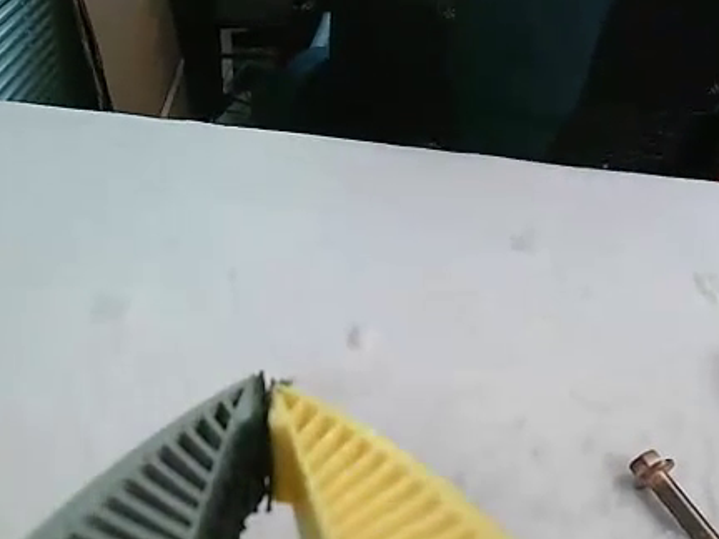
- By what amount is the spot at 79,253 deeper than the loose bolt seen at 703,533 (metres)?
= 0.133
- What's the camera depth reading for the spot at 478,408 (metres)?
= 0.361
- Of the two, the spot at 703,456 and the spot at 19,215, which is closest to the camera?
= spot at 703,456
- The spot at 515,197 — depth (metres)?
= 0.505
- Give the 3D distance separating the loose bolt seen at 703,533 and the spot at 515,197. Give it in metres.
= 0.247
